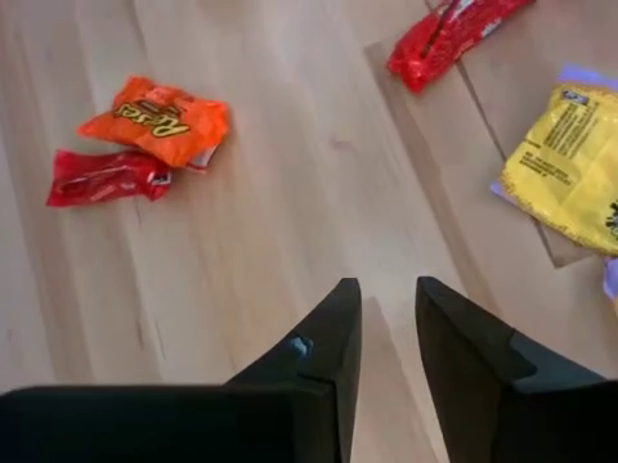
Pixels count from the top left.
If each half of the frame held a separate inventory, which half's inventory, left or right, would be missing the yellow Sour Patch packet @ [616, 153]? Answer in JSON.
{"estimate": "left"}
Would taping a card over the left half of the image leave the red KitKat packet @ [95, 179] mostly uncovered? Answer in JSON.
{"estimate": "no"}
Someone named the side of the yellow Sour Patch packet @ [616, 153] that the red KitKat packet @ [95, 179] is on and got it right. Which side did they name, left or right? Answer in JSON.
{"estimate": "left"}
